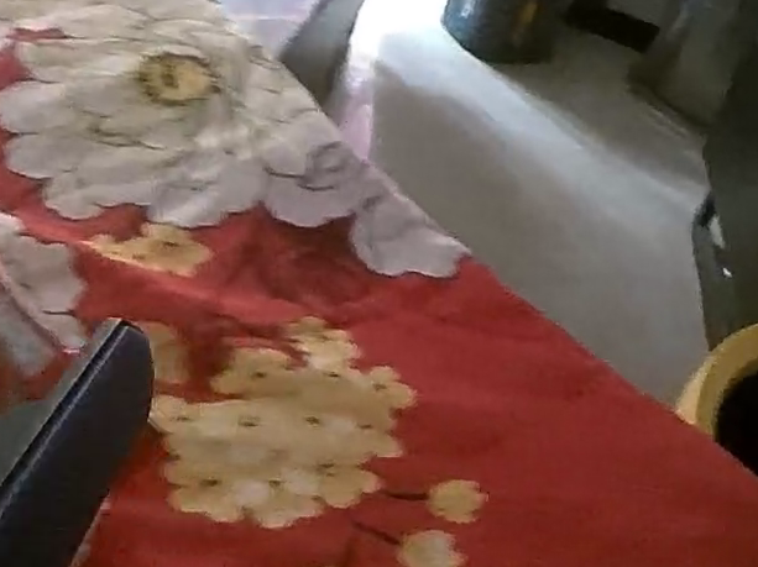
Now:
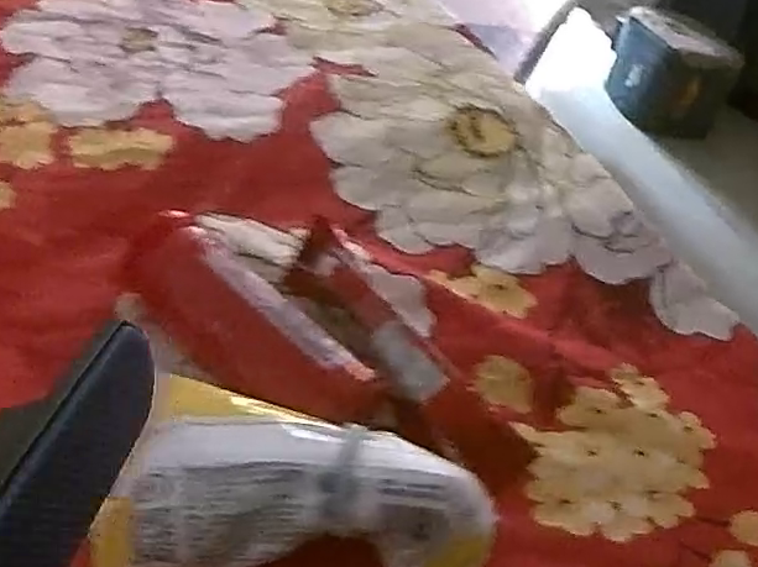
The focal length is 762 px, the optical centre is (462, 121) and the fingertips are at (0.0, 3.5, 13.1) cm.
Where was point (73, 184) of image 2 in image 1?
out of view
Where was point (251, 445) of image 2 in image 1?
out of view
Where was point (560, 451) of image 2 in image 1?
[209, 424]
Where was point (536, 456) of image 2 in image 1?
[175, 432]
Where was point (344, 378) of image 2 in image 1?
out of view
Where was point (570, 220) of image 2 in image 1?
[262, 161]
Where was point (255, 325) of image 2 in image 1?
out of view
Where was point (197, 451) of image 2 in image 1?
out of view
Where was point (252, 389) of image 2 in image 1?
out of view
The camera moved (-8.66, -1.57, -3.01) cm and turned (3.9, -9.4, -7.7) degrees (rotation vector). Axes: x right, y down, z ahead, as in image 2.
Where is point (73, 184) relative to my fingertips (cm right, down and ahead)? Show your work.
Same point in image 1: out of view, so can't triangulate
Depth by eye ≈ 26.5 cm
Right of the camera ≈ -15.0 cm
Down from the camera ≈ 2.4 cm
Offset = (right, down, depth) - fingertips = (-15.0, 2.4, 26.5) - (0.0, 3.5, 13.1) = (-15.0, -1.1, 13.4) cm
Between the fingers? no
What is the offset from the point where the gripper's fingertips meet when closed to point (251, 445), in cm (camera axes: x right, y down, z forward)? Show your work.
Same point in image 1: out of view, so can't triangulate
Depth by eye ≈ 17.3 cm
Right of the camera ≈ -5.3 cm
Down from the camera ≈ 8.1 cm
Offset = (right, down, depth) - fingertips = (-5.3, 8.1, 17.3) - (0.0, 3.5, 13.1) = (-5.3, 4.6, 4.2) cm
Between the fingers? no
